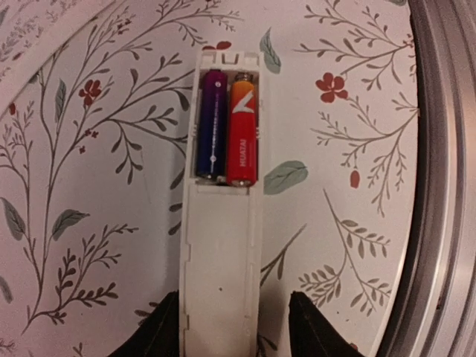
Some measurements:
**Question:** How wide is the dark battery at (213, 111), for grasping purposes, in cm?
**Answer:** Best guess: 1.1 cm.

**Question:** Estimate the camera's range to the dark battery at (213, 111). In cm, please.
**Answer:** Roughly 9.3 cm.

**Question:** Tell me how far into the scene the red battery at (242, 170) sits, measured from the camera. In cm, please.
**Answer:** 8.5 cm from the camera.

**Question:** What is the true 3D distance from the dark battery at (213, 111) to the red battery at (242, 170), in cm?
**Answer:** Just about 2.6 cm.

